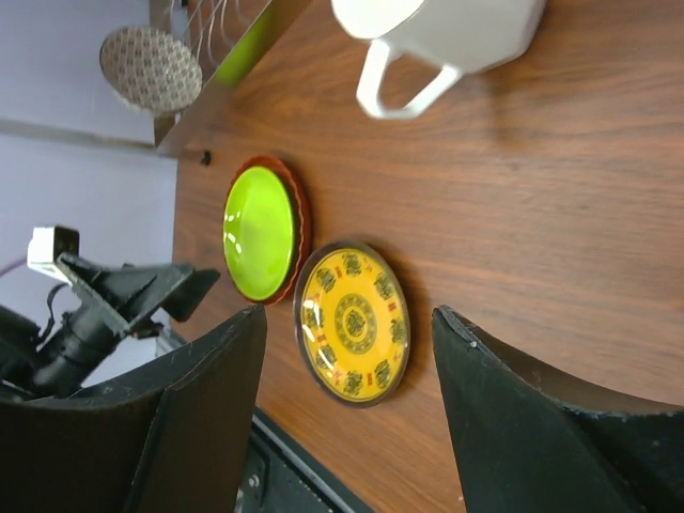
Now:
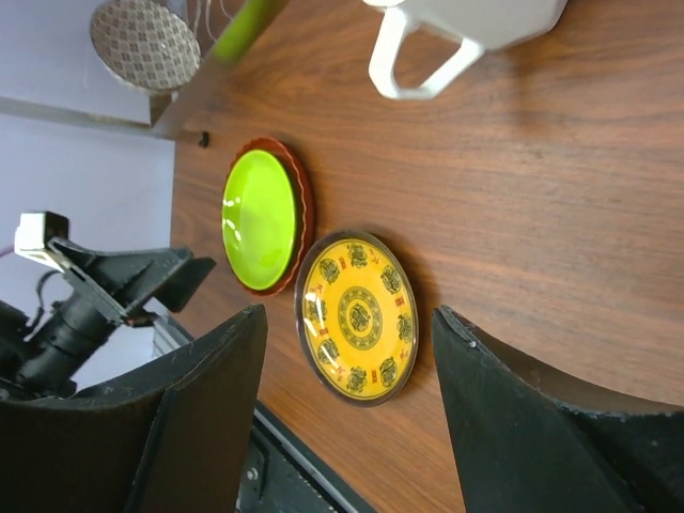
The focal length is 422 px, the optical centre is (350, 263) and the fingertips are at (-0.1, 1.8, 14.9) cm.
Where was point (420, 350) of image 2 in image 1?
[412, 352]
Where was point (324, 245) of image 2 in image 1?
[321, 255]
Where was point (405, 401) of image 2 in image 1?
[399, 401]
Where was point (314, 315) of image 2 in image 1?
[312, 323]
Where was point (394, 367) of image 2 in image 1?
[388, 369]
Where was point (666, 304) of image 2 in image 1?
[630, 299]
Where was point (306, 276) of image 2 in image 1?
[304, 285]
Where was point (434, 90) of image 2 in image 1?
[417, 110]
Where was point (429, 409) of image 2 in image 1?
[422, 409]
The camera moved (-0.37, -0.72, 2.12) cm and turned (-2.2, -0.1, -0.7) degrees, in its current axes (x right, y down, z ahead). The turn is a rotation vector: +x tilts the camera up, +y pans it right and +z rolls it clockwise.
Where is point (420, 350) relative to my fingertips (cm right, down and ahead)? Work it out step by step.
Same point in image 1: (412, 352)
Lens distortion: small
Corrected for the turn = (412, 352) rotated by (2.2, 0.1, 0.7) degrees = (411, 336)
Disparity in y = 336 − 350 = -14 px
Pixels from centre = 336 − 263 = 73 px
Depth = (focal length × move down − pixels from centre × move ahead) / disparity = (422 × (-0.72) − 73 × 2.12) / (-14) = (-303.84 − 154.76) / (-14) = -458.6 / (-14) = 32.8 cm
Right of the camera = (x − centre x) × depth / focal length = (420 − 350) × 32.8 / 422 = 5.4 cm
Down from the camera = (y − centre y) × depth / focal length = (350 − 263) × 32.8 / 422 = 6.8 cm
From the fingertips = (right, down, depth) − fingertips = (5.4, 6.8, 32.8) − (-0.1, 1.8, 14.9) = (5.5, 5.0, 17.9) cm
Between the fingers? no
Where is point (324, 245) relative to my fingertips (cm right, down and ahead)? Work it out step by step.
Same point in image 1: (321, 255)
Lens distortion: small
Corrected for the turn = (321, 255) rotated by (2.2, 0.1, 0.7) degrees = (322, 238)
Disparity in y = 238 − 245 = -7 px, too small to triangulate
Estimated depth ≈ 38.2 cm
Right of the camera = (x − centre x) × depth / focal length = (324 − 350) × 38.2 / 422 = -2.4 cm
Down from the camera = (y − centre y) × depth / focal length = (245 − 263) × 38.2 / 422 = -1.6 cm
From the fingertips = (right, down, depth) − fingertips = (-2.4, -1.6, 38.2) − (-0.1, 1.8, 14.9) = (-2.3, -3.4, 23.3) cm
Between the fingers? no
